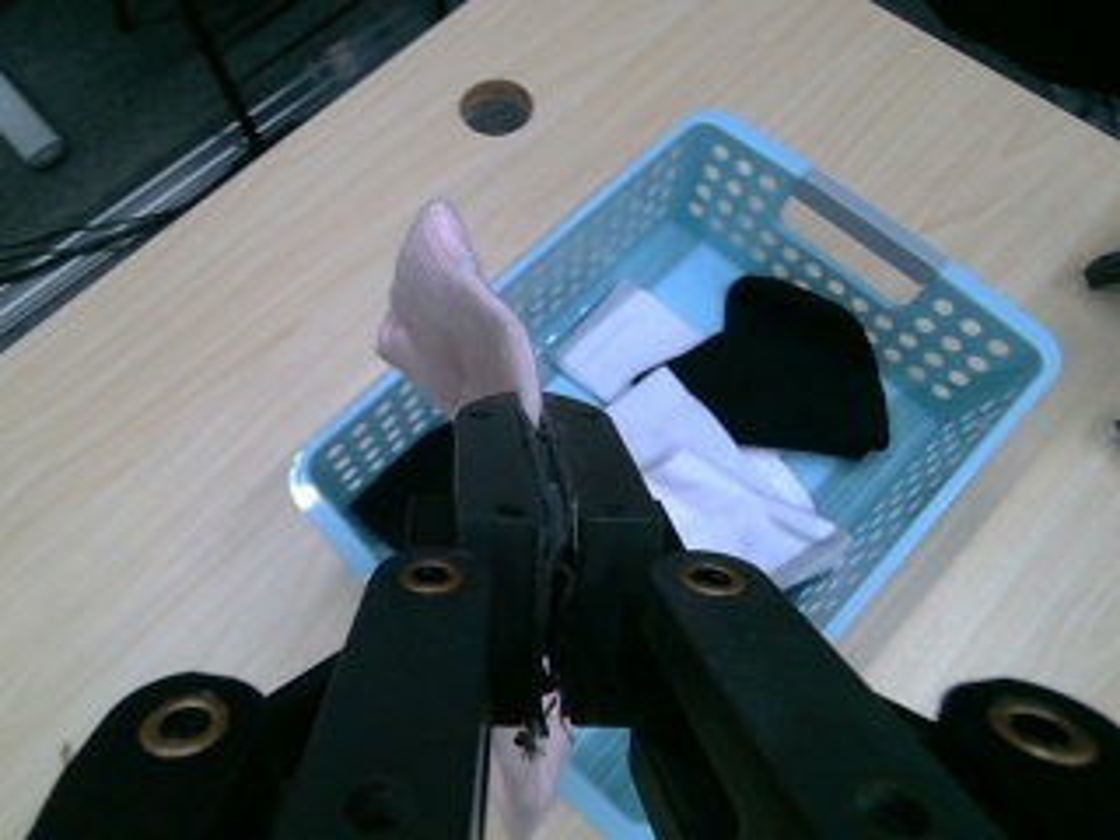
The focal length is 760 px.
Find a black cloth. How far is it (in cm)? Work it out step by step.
Position in the image: (785, 376)
Opposite edges: (724, 308), (865, 449)
Apparent span = √((865 - 724)² + (449 - 308)²) = 199 px
Real span ≈ 10.8 cm
Depth = focal length · real span / apparent span = 760 · 10.8 / 199 = 41.2 cm
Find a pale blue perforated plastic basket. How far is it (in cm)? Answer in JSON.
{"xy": [680, 229], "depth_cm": 46.4}
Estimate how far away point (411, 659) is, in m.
0.062
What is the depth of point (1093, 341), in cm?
43.4
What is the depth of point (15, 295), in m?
1.233
